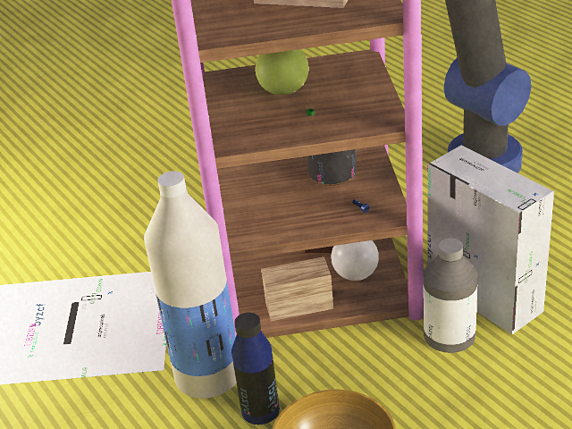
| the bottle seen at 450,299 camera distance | 1.24 meters |
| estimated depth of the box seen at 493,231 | 1.25 meters |
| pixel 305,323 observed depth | 1.35 meters |
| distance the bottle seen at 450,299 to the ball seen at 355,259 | 0.17 meters |
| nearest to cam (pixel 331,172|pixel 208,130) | pixel 208,130 |
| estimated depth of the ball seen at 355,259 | 1.37 meters |
